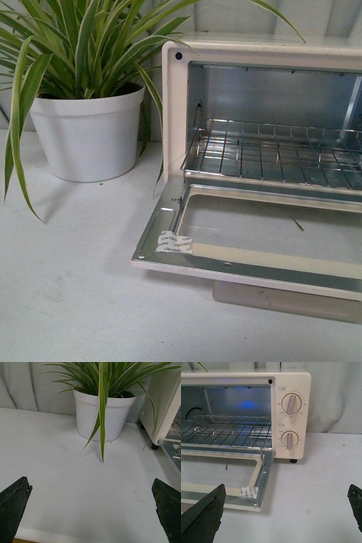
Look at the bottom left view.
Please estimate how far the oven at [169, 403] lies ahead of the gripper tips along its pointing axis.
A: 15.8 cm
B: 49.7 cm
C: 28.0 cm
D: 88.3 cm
C
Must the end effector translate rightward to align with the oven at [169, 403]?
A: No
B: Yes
B
